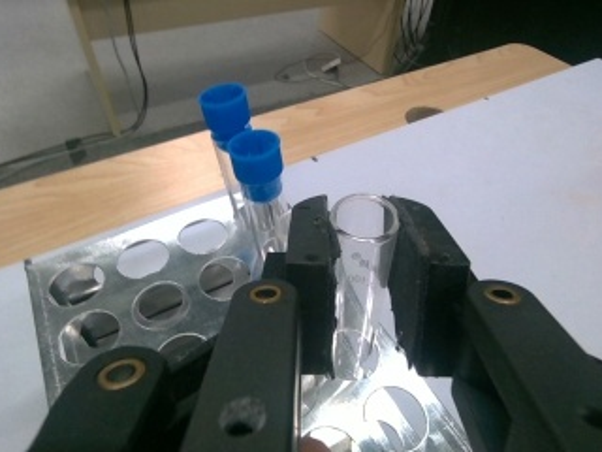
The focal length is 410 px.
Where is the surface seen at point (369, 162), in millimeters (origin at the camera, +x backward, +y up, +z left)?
(-316, 49, -54)

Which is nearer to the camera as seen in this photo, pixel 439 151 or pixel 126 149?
pixel 439 151

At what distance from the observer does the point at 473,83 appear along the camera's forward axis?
1.481ft

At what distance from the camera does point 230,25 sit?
85.78 inches

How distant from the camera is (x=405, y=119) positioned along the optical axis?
1.306ft

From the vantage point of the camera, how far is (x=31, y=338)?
213 millimetres

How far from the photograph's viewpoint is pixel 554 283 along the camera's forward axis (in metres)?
0.243

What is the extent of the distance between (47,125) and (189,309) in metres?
1.685

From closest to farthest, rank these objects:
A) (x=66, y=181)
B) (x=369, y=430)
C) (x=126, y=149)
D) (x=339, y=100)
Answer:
1. (x=369, y=430)
2. (x=66, y=181)
3. (x=339, y=100)
4. (x=126, y=149)

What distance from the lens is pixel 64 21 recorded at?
2.186m

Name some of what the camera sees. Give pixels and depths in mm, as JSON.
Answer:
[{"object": "metal rack", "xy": [132, 311], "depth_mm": 139}]

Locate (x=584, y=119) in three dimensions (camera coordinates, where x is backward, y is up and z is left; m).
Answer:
(-0.370, 0.100, -0.265)

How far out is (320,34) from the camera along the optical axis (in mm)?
2121

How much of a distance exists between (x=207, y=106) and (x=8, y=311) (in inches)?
6.92

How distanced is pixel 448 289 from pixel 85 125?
1702 mm

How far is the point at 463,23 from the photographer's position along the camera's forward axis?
1245 mm

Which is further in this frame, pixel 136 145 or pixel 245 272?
pixel 136 145

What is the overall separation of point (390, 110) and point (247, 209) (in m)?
0.320
